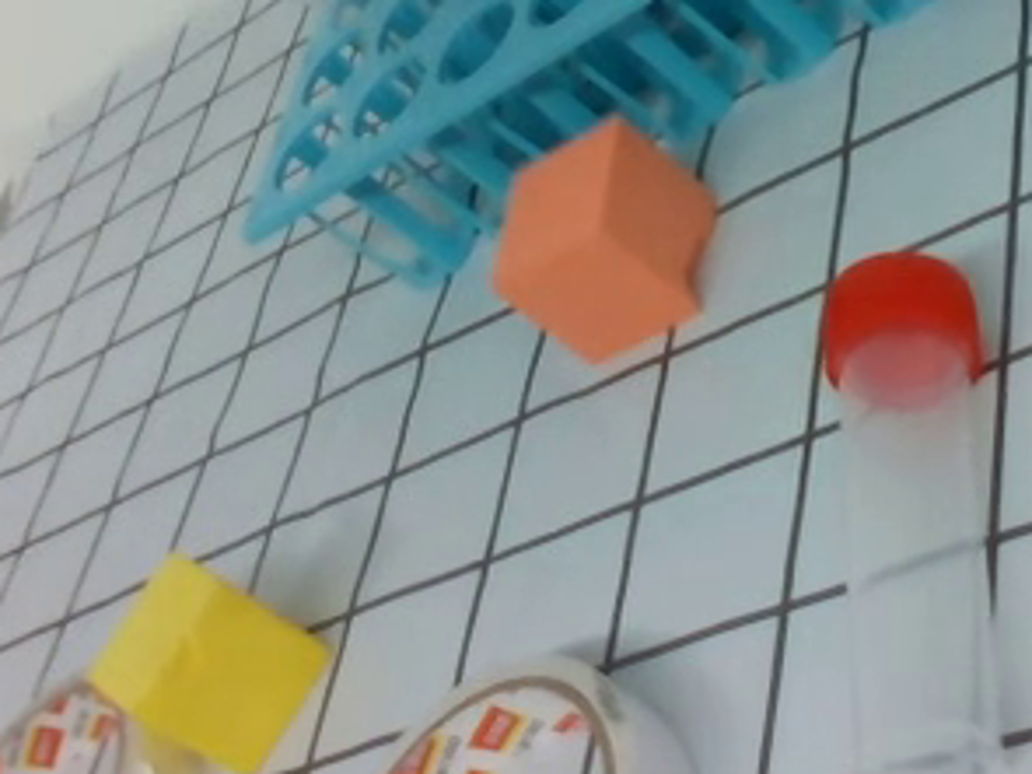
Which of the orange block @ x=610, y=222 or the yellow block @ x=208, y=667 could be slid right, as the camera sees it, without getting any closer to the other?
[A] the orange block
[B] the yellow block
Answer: A
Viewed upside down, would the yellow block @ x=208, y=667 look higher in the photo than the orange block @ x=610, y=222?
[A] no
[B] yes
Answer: B
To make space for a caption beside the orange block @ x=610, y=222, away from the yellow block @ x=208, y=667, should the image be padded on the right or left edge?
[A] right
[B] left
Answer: A
